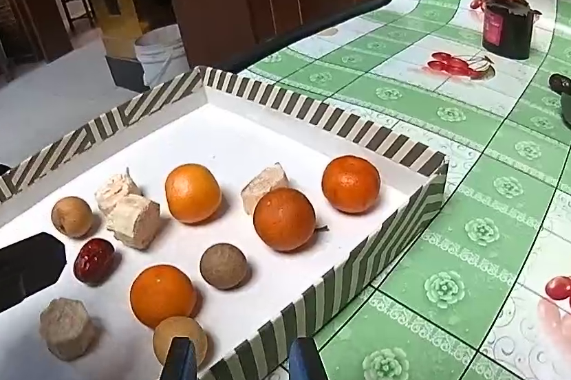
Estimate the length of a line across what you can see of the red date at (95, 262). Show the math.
Real size ≈ 2.7 cm
Opposite edges: (84, 283), (108, 241)
Apparent size = sqrt((108 - 84)^2 + (283 - 241)^2) = 48 px
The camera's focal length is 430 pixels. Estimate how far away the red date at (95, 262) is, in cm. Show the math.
Distance = focal length * real size / apparent size = 430 * 2.7 / 48 = 24.2 cm
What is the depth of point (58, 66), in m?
3.00
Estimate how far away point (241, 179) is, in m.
0.27
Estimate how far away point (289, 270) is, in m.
0.21
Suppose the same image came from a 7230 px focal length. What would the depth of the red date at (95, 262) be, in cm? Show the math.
Distance = focal length * real size / apparent size = 7230 * 2.7 / 48 = 406.7 cm
